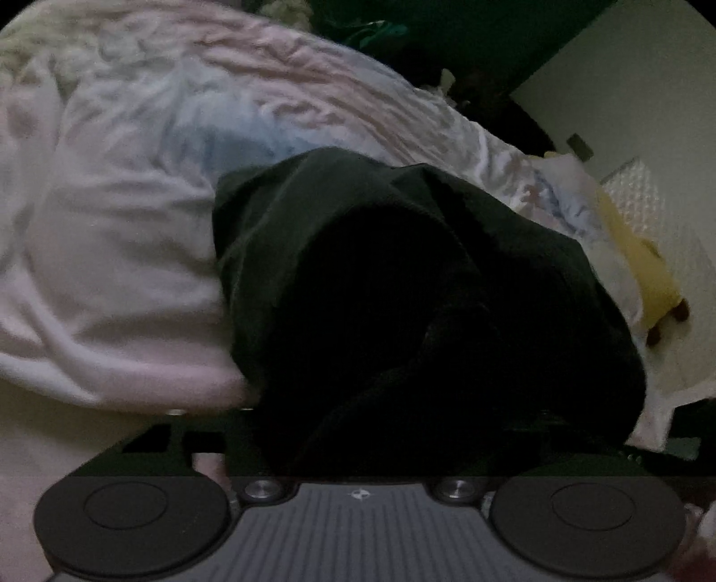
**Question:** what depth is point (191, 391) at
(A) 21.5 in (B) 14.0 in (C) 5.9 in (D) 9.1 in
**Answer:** C

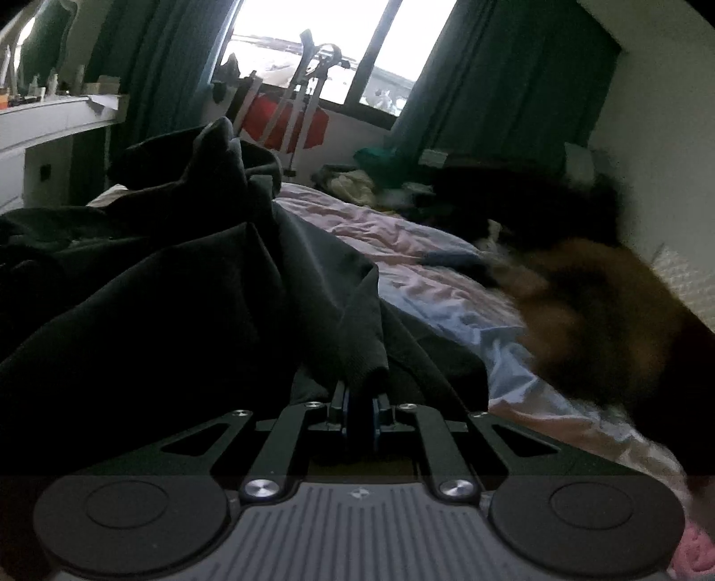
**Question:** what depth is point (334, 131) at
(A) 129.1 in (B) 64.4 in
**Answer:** B

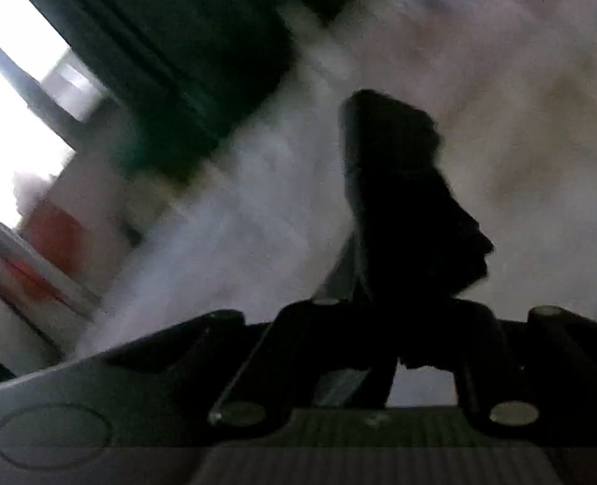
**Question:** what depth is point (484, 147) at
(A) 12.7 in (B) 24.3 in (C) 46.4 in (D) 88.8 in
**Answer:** A

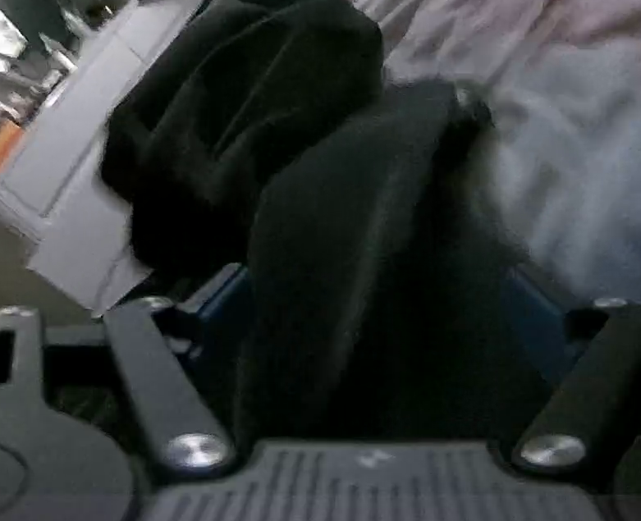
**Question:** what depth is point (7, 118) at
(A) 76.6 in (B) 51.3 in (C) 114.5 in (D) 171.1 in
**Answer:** B

